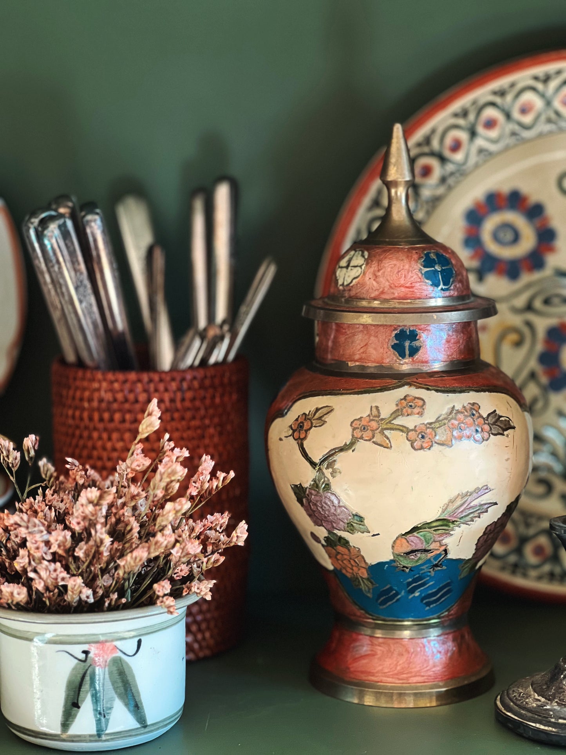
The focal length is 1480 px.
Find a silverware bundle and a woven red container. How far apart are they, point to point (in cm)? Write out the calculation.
Silverware bundle: at (100, 287), depth ≈ 68.7 cm
Woven red container: at (187, 424), depth ≈ 67.2 cm
Offset in the image plane ≈ 7.5 cm
Depth offset = 68.7 − 67.2 = 1.5 cm
Straight-line distance = √(offset in the image plane² + depth offset²) = √(7.5² + 1.5²) = 7.6 cm
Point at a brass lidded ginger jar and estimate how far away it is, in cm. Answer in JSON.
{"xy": [398, 460], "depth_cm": 60.6}
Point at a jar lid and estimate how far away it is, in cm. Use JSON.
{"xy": [399, 267], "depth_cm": 62.6}
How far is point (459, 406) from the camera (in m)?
0.614
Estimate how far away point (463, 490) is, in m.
0.610
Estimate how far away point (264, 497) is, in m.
0.771
